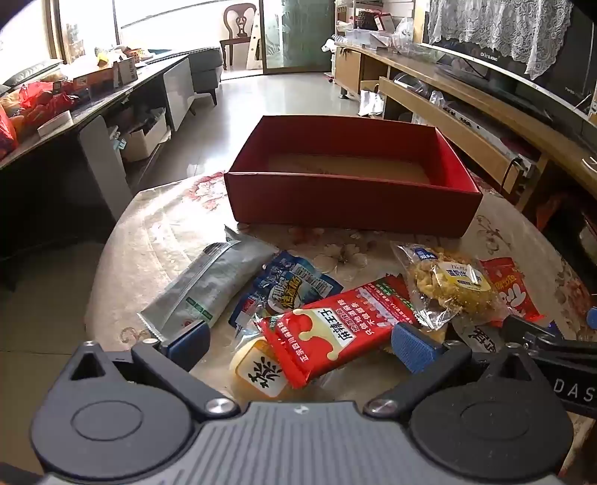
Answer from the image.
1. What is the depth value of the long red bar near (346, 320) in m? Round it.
around 0.19 m
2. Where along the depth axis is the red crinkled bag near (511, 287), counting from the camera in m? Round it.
around 0.23 m
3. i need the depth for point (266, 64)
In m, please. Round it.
around 2.20 m
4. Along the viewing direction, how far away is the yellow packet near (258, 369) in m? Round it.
around 0.17 m
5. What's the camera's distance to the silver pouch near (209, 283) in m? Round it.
around 0.24 m
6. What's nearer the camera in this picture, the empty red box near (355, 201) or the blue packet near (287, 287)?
the blue packet
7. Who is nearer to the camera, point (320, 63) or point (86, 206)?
point (86, 206)
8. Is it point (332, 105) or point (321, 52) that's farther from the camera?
point (321, 52)
